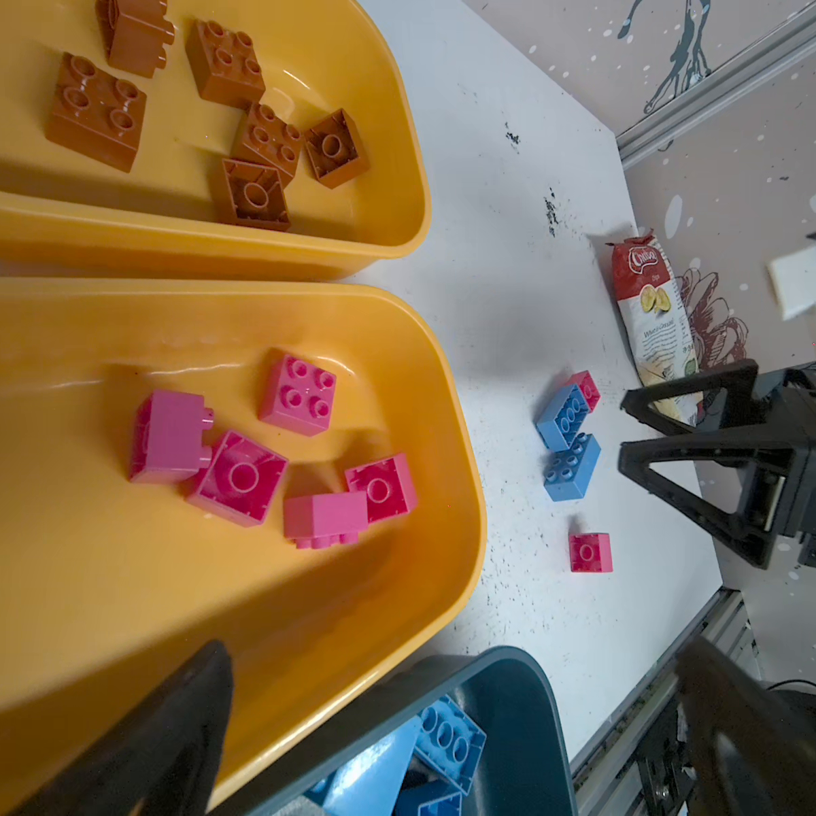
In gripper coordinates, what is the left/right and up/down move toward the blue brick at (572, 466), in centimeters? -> right 10.8 / down 14.9
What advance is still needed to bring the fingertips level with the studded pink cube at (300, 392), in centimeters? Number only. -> 15.3
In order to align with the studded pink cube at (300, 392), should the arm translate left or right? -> left
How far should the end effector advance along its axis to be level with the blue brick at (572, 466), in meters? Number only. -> 0.281
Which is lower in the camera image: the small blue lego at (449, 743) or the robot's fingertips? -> the small blue lego at (449, 743)
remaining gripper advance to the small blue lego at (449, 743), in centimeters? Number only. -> 9.2
